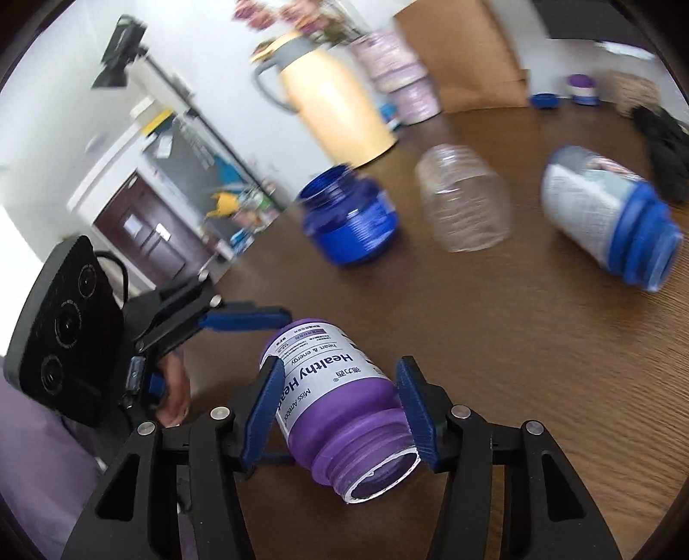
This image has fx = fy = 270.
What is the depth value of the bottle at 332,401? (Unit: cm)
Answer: 10.5 centimetres
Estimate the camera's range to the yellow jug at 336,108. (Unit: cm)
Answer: 38.2 centimetres
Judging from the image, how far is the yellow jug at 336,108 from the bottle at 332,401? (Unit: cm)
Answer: 46.0 centimetres
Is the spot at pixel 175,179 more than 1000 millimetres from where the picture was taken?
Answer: Yes
